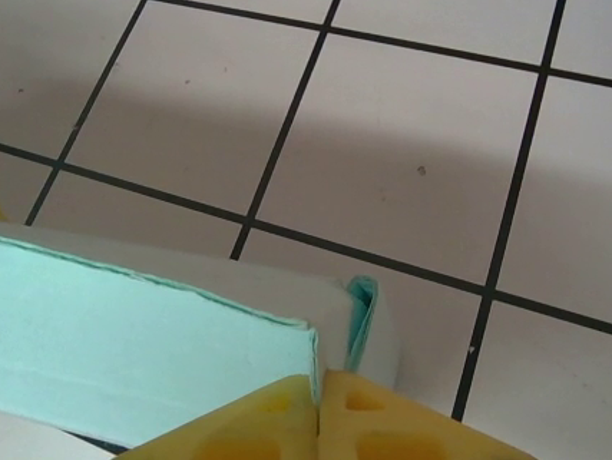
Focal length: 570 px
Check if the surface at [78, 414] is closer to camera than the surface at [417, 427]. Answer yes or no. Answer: No.
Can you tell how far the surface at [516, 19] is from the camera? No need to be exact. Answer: About 247 mm.
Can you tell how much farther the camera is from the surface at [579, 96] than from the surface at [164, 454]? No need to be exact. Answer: About 163 mm.
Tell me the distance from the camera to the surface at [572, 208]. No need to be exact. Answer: About 218 mm.
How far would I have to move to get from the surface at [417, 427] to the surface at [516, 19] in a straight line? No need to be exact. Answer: About 226 mm.
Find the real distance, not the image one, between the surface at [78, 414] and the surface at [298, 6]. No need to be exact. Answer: About 210 mm.
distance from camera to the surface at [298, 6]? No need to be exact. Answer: About 270 mm.
